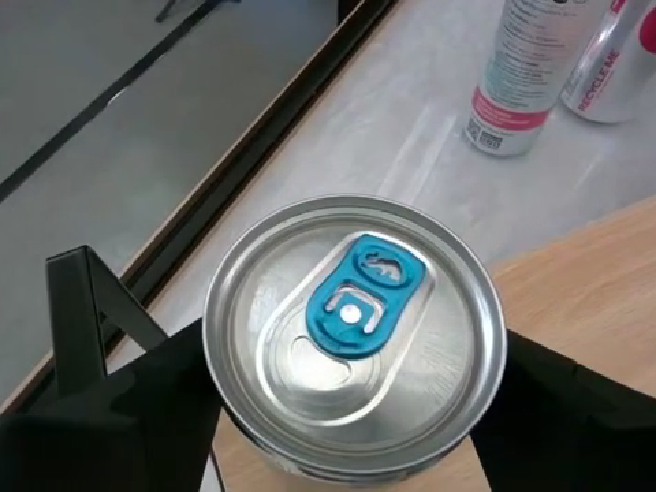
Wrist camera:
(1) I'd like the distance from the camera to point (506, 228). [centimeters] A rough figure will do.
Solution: 33 cm
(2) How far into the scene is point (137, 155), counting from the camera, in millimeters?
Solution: 1568 mm
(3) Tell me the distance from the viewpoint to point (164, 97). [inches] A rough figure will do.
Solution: 68 in
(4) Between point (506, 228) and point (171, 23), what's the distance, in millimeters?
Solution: 2130 mm
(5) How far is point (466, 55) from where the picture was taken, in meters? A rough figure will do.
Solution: 0.44 m
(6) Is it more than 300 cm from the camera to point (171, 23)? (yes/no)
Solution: No
